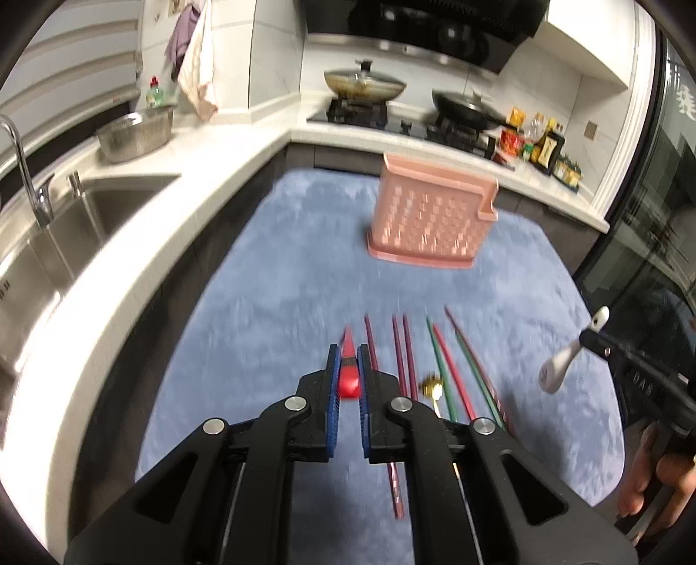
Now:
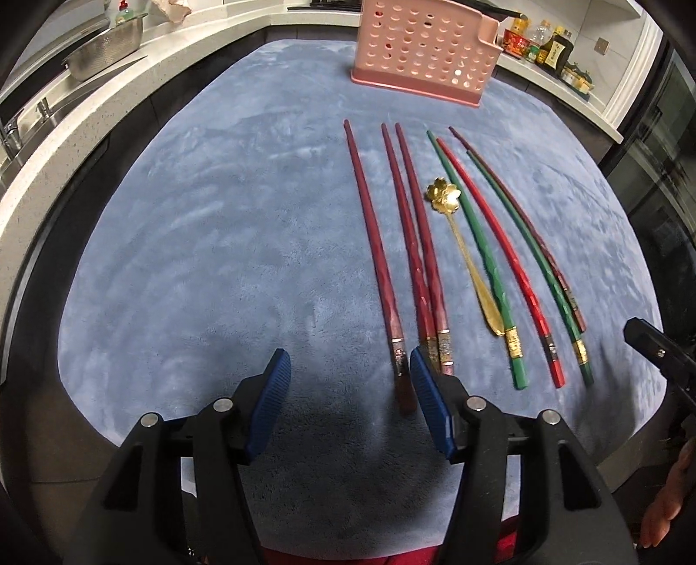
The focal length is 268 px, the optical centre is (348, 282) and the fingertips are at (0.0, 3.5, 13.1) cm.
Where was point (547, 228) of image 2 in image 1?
[508, 389]
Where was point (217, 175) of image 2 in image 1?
[275, 366]
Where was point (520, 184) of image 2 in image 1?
[494, 352]
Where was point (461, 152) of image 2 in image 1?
[450, 335]
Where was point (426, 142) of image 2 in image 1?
[425, 331]
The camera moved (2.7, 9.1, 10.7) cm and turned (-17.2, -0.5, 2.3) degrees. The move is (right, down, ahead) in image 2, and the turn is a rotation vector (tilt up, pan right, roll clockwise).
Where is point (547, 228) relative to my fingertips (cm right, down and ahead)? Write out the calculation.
Same point in image 1: (508, 389)
Lens distortion: too large to triangulate
Depth by eye ≈ 19.5 cm
Right of the camera ≈ 18.4 cm
Down from the camera ≈ -5.0 cm
From the fingertips = (right, down, depth) − fingertips = (18.4, -5.0, 19.5) − (0.0, 3.5, 13.1) = (18.4, -8.5, 6.4) cm
Is that point where the fingertips would close? no
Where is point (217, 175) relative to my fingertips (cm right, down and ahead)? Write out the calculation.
Same point in image 1: (275, 366)
Lens distortion: too large to triangulate
Depth by eye ≈ 18.0 cm
Right of the camera ≈ -10.3 cm
Down from the camera ≈ -8.4 cm
From the fingertips = (right, down, depth) − fingertips = (-10.3, -8.4, 18.0) − (0.0, 3.5, 13.1) = (-10.3, -11.9, 4.9) cm
Is that point where the fingertips would close? no
